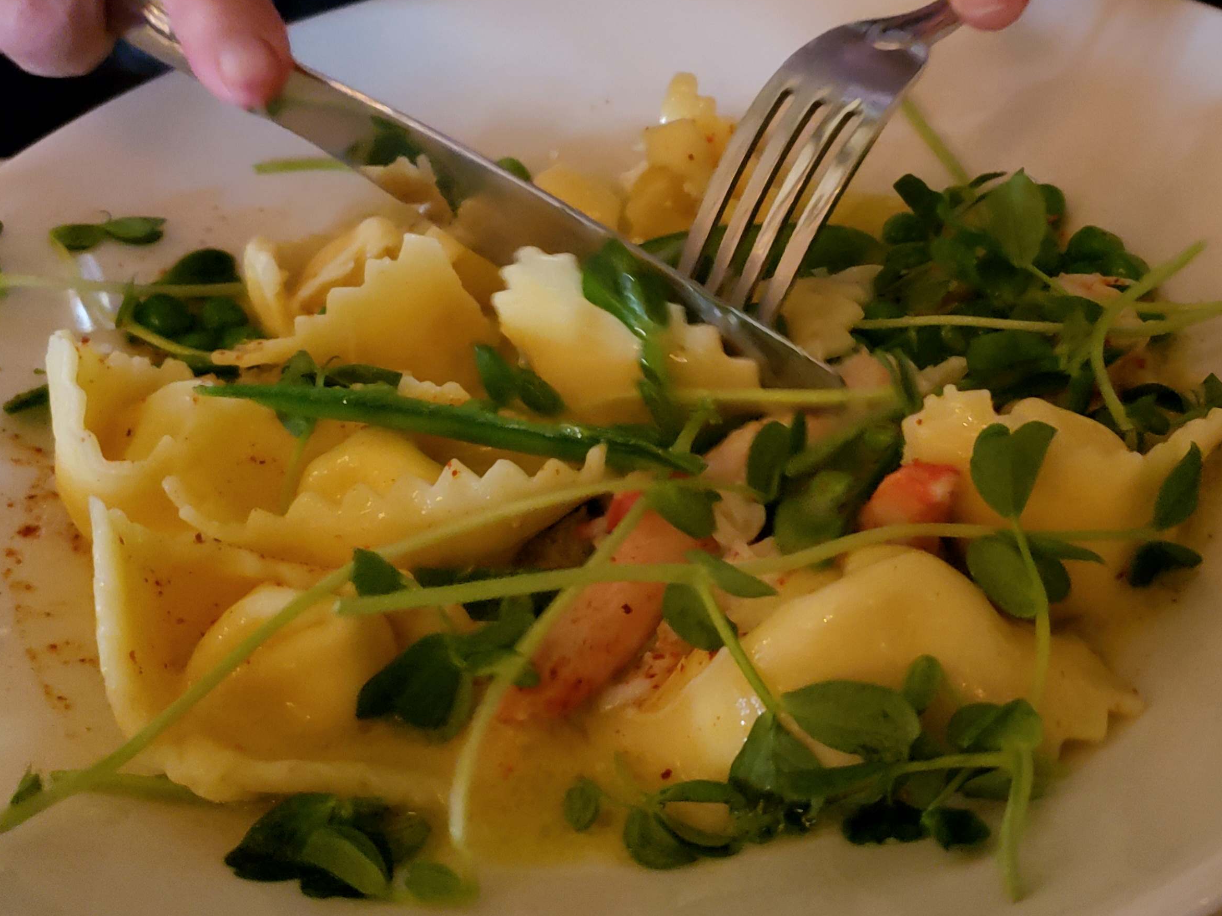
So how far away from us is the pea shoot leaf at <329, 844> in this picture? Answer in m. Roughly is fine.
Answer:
0.17
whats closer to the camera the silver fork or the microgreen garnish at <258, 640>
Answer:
microgreen garnish
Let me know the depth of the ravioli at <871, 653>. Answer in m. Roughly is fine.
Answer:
0.18
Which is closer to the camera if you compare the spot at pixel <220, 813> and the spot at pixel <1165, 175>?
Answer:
spot at pixel <220, 813>
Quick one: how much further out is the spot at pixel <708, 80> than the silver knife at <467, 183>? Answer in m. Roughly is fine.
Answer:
0.04
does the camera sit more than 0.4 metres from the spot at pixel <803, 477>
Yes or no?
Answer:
No
